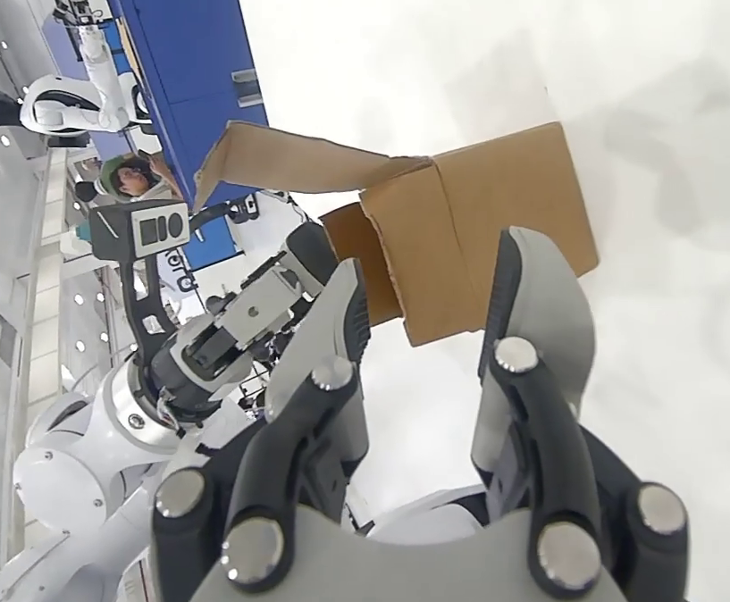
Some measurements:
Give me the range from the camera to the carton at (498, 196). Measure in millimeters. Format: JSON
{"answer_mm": 189}
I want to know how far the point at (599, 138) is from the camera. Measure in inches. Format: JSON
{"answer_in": 7.3}
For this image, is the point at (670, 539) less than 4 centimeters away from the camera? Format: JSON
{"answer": false}
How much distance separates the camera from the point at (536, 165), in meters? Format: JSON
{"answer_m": 0.194}
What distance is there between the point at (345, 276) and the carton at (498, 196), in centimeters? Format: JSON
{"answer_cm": 10.6}
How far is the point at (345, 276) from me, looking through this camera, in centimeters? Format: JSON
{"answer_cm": 11.7}
